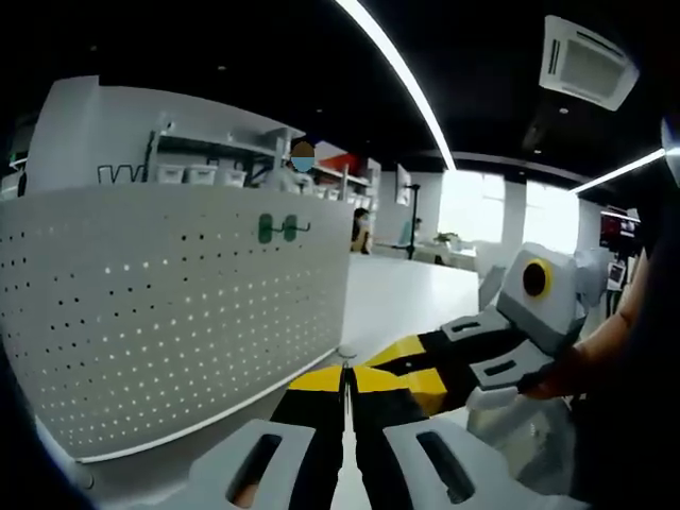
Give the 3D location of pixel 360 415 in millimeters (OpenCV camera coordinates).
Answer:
(6, 51, 61)

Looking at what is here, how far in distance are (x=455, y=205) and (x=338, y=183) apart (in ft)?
9.403

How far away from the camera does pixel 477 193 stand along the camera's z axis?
14.791ft

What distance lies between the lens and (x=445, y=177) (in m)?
4.831

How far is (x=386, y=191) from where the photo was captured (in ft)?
16.734

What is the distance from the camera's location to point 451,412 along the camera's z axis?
13.14 inches

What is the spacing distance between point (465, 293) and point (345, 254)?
91.6 centimetres

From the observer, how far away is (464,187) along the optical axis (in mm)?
4627

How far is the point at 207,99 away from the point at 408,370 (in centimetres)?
325.7

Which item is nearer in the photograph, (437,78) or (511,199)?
(437,78)

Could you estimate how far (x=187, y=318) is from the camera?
234 mm

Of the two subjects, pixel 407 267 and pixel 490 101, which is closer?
pixel 407 267

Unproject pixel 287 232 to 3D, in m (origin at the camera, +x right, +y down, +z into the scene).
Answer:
(-0.091, -0.046, 0.360)

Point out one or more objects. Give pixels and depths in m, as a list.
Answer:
- mounting plate (180, 319): 0.224 m

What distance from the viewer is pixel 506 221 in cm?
424.3

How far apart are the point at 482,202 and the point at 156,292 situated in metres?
5.697

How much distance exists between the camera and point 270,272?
13.59 inches

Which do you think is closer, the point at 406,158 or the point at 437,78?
the point at 437,78
